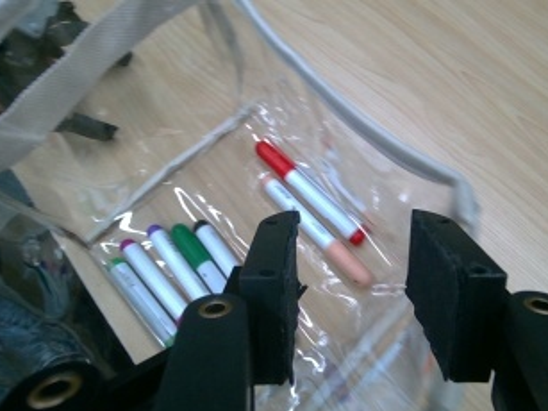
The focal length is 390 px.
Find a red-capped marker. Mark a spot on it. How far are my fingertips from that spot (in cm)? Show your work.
Where the fingertips would meet: at (351, 237), depth ≈ 11.2 cm
Red-capped marker: at (275, 158), depth ≈ 35.8 cm
Ahead = object depth − fingertip depth = 35.8 − 11.2 = 24.6 cm
Right of the fingertips ≈ -5.0 cm
Down from the fingertips ≈ -5.8 cm
Distance = √(ahead² + right² + down²) = √(24.6² + (-5.0)² + (-5.8)²) = 25.8 cm
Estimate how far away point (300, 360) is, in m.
0.307
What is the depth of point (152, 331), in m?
0.311
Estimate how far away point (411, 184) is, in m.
0.361
